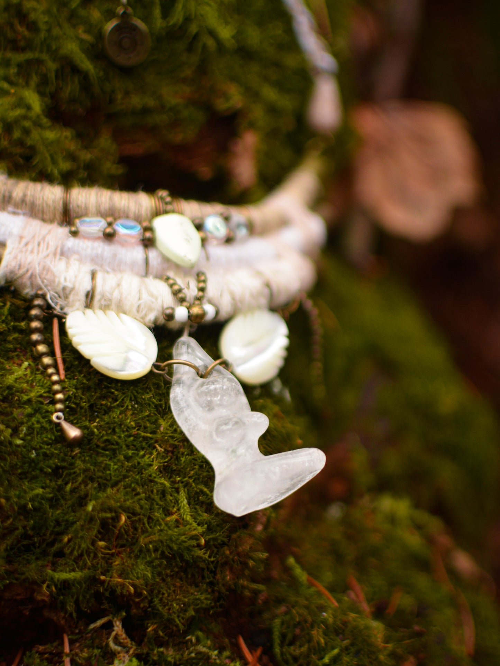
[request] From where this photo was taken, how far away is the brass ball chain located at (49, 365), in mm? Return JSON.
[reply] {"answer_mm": 119}
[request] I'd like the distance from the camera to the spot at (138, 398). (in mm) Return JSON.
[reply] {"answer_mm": 124}
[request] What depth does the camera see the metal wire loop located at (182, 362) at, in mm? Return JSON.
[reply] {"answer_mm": 124}
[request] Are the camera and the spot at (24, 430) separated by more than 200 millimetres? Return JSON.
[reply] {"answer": false}
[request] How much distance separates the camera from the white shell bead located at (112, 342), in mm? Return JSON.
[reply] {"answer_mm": 120}
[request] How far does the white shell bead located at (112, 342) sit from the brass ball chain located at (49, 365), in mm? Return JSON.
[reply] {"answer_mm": 14}
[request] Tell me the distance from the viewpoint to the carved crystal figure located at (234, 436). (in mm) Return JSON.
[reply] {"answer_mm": 118}
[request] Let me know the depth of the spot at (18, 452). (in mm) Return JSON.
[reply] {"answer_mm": 114}
